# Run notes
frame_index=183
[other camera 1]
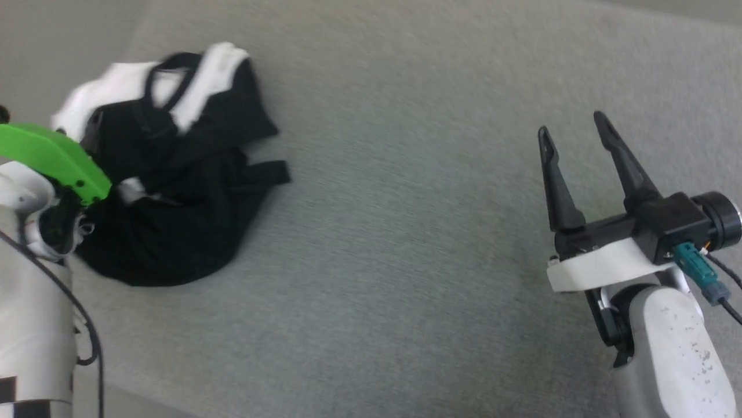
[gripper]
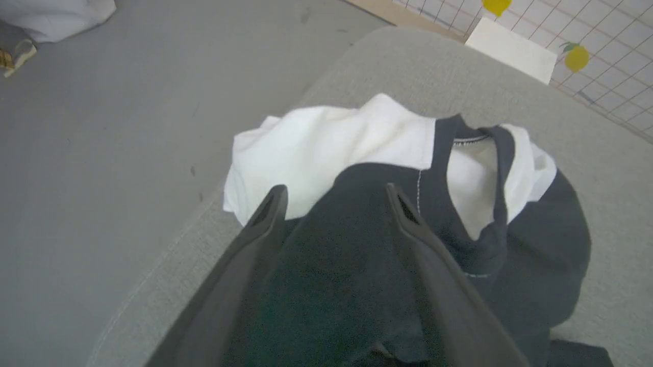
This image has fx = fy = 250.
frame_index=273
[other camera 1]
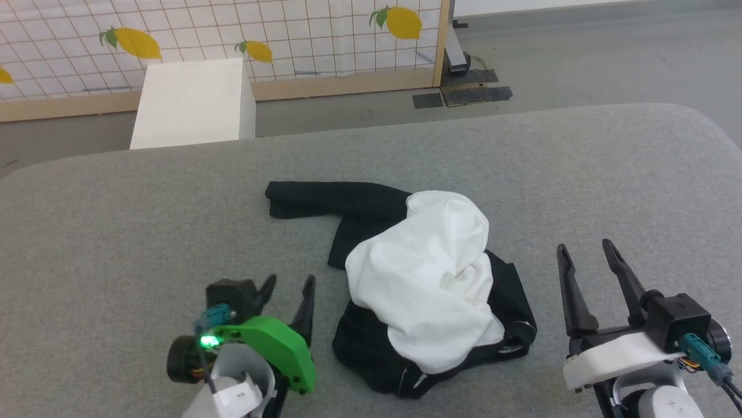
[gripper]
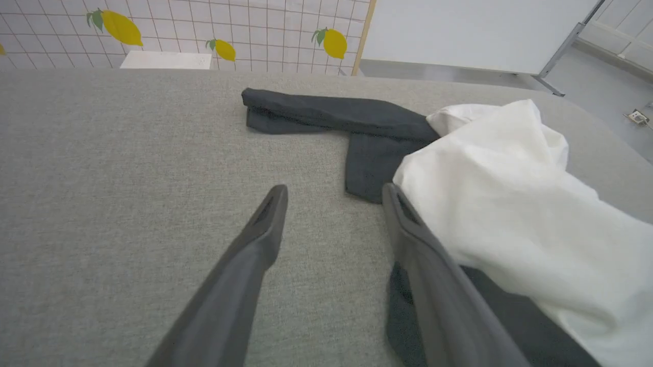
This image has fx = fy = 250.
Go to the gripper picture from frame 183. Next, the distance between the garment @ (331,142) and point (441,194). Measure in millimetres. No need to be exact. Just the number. 71
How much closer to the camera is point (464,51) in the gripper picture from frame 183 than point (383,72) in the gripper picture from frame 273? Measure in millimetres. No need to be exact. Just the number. 796
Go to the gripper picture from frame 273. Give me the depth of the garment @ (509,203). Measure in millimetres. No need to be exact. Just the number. 134
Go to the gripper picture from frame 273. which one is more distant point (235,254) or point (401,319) point (401,319)
